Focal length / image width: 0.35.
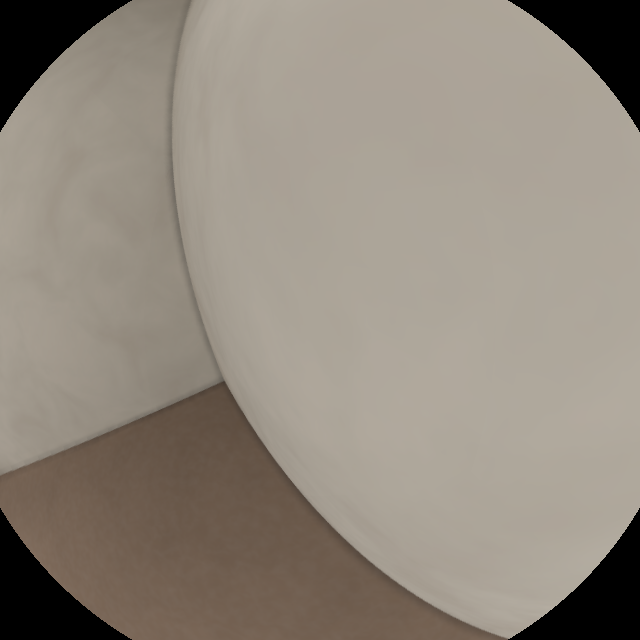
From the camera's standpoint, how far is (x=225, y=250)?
0.921 ft

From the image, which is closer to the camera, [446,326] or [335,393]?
[446,326]

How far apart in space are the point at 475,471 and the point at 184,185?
75.7cm

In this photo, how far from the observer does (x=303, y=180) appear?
0.11m

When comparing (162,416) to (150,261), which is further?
(162,416)

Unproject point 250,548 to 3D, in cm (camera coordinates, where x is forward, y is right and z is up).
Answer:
(49.2, -26.0, -85.6)

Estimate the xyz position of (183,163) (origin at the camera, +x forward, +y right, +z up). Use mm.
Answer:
(422, -371, 425)

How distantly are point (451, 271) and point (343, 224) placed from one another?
5.7cm

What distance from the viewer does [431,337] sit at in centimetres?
8.5

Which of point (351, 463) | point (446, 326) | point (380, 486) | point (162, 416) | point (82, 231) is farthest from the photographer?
point (162, 416)

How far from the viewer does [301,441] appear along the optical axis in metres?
0.32

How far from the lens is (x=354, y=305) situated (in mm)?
117

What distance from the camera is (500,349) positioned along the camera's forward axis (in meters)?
0.06

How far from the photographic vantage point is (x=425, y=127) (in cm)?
5.1

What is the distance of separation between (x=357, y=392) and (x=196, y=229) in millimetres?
507

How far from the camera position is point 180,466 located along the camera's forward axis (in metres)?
0.77

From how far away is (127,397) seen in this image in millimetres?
881

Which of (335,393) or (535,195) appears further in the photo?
(335,393)

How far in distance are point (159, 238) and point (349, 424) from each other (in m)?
1.06

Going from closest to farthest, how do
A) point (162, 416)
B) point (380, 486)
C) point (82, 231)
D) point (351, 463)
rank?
point (380, 486)
point (351, 463)
point (82, 231)
point (162, 416)

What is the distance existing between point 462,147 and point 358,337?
4.11 inches

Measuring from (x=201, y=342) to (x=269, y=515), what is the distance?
0.93 metres

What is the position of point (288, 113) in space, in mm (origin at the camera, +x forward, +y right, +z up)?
(95, -19, 127)
